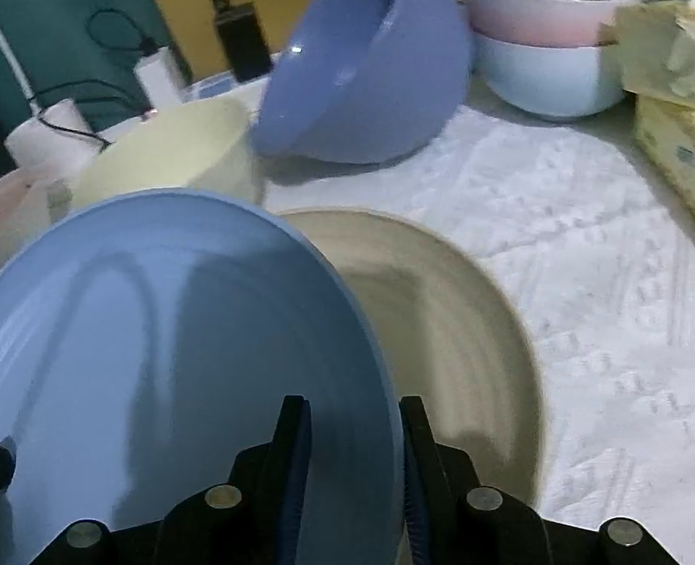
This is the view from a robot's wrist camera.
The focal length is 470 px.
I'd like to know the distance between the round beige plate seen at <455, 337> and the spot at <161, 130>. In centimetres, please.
23.5 cm
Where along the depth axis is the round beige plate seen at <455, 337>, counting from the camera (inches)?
6.8 in
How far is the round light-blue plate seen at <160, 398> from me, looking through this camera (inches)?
5.7 in
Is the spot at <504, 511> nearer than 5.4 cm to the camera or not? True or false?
false
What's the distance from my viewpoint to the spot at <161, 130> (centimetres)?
28.4 cm
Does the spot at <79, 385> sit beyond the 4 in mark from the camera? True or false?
true
